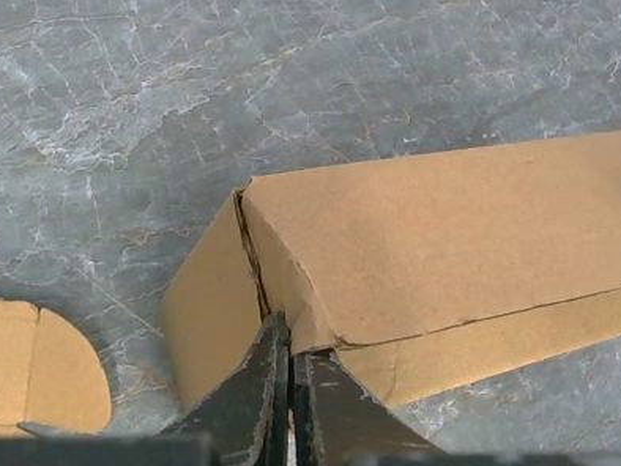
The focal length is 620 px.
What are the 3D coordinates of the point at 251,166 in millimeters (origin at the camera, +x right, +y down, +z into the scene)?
(-34, -38, 355)

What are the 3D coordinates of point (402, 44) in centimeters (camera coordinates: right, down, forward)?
(6.1, -12.4, 41.3)

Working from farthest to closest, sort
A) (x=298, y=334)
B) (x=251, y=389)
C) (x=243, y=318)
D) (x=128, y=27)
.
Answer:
(x=128, y=27), (x=243, y=318), (x=298, y=334), (x=251, y=389)

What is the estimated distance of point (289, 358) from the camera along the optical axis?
121 mm

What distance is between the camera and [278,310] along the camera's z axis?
5.71 inches

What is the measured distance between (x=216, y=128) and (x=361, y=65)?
0.353 feet

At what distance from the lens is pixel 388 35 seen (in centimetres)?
41.1

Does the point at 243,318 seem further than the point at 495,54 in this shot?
No

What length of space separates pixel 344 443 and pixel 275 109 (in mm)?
310

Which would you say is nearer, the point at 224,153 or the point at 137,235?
the point at 137,235

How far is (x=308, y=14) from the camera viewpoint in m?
0.394

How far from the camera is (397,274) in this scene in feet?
0.440

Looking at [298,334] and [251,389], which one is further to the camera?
[298,334]

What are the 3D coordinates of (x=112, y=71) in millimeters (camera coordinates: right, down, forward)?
(-109, -89, 341)

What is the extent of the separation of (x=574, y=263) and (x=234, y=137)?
0.243 meters

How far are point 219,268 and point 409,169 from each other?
6.1cm

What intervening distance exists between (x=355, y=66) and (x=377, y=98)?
2.5 centimetres

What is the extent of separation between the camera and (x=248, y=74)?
369 millimetres

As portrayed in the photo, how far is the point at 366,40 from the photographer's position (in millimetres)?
405

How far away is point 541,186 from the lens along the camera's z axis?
0.170 metres

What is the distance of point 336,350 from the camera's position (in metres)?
0.127

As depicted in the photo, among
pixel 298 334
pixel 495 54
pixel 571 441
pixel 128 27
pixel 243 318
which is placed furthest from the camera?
pixel 495 54

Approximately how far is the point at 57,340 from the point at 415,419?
197mm
